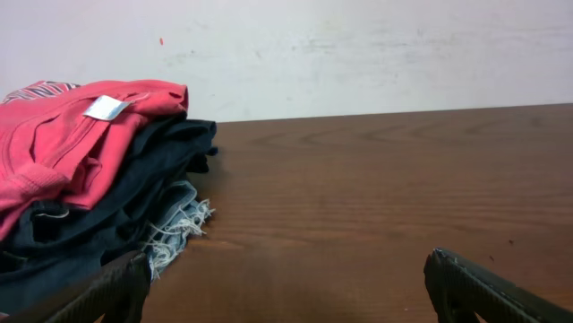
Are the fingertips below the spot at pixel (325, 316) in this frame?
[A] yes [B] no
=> B
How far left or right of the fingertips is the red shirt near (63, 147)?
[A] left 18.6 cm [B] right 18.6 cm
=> A
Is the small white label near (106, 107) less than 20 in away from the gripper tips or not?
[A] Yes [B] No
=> A
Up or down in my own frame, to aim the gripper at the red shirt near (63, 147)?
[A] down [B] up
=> A
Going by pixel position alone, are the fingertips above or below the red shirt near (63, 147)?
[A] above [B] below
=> B
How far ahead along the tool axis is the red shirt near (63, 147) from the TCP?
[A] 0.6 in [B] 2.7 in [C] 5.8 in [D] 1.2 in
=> C
